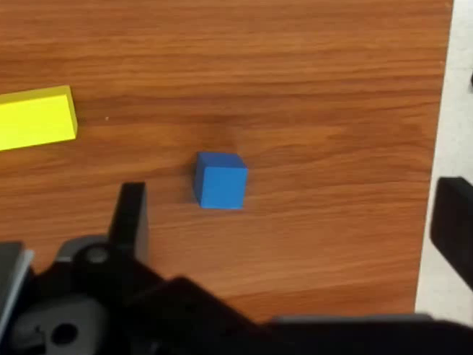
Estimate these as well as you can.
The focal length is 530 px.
**Question:** Am I right that the blue block seen at x=220, y=182 is wider than 2 inches?
**Answer:** no

**Question:** Quick check: how far is the blue block seen at x=220, y=182 from the bright yellow block seen at x=21, y=119 in inches? Leave out the unit.
**Answer:** 5.0

